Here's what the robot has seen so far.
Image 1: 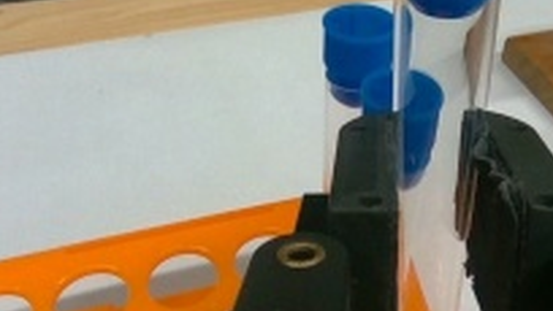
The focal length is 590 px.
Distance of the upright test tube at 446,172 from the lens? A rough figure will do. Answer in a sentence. It's about 8 cm away.
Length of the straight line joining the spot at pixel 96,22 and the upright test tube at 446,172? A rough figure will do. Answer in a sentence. I get 35 cm.
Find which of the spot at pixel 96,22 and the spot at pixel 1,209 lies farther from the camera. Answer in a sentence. I think the spot at pixel 96,22.
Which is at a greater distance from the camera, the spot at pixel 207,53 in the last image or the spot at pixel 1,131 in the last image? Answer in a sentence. I'd go with the spot at pixel 207,53 in the last image.
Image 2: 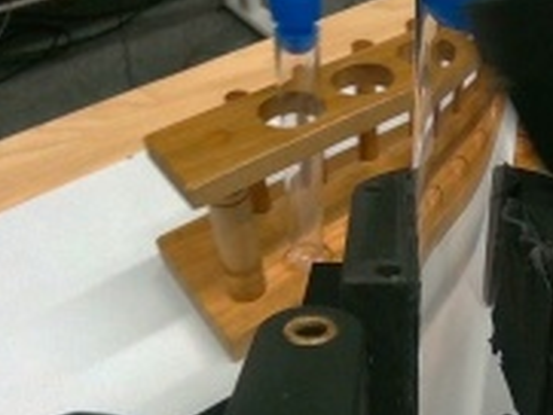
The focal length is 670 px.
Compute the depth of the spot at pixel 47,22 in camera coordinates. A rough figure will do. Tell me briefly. 199 cm, roughly.
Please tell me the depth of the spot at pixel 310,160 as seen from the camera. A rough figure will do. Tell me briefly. 23 cm from the camera.
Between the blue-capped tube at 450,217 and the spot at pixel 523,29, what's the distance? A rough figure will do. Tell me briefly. 3 cm
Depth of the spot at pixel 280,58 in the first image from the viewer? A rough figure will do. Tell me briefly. 32 cm.
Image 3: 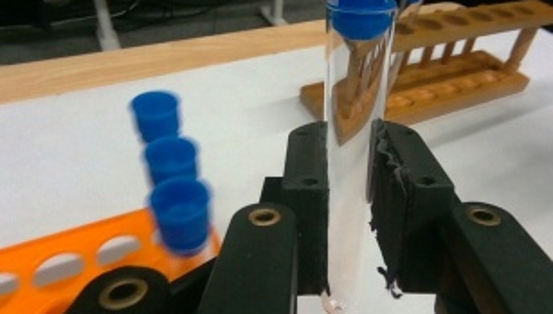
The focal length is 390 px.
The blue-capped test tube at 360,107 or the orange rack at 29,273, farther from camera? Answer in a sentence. I'd go with the orange rack.
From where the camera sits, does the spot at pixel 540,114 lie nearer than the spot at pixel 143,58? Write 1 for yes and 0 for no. 1
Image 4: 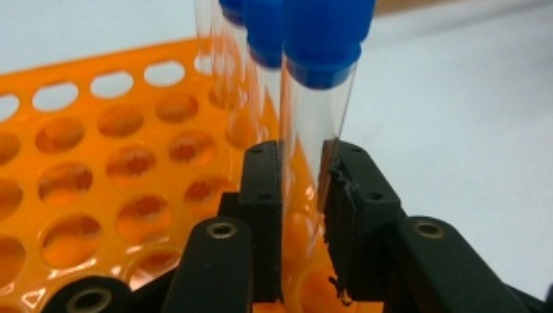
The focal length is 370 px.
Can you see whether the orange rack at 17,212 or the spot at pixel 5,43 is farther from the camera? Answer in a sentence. The spot at pixel 5,43 is deeper.
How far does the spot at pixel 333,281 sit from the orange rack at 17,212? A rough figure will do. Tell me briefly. Estimated: 10 cm.
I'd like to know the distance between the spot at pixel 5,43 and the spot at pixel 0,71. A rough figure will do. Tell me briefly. ~3 cm
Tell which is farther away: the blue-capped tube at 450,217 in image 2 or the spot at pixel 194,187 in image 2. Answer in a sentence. The spot at pixel 194,187 in image 2 is further.
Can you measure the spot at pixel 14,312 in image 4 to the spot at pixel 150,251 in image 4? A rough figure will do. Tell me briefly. Approximately 4 cm.
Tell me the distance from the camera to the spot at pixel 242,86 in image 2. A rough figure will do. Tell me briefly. Maybe 45 cm.
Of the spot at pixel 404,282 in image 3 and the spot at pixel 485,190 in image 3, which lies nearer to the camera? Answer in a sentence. The spot at pixel 404,282 in image 3 is closest.
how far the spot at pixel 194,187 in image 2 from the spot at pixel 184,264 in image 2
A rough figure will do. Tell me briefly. Roughly 8 cm in a straight line.
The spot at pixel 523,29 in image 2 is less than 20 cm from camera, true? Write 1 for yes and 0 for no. 1
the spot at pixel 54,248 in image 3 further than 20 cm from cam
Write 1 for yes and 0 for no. 0
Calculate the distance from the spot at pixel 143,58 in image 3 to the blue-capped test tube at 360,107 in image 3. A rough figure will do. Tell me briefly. 39 cm
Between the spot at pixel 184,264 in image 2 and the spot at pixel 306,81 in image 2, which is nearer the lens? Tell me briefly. The spot at pixel 306,81 in image 2, I think.
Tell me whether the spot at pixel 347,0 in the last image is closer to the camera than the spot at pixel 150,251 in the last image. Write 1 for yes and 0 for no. 1
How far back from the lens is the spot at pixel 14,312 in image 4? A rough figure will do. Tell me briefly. Approximately 10 cm.
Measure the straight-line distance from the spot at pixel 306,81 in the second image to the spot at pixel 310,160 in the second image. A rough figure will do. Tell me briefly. Straight line: 3 cm.
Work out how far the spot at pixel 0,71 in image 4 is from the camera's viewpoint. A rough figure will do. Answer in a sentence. The camera is 22 cm from the spot at pixel 0,71 in image 4.
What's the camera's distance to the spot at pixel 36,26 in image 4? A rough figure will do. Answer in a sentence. The depth is 25 cm.
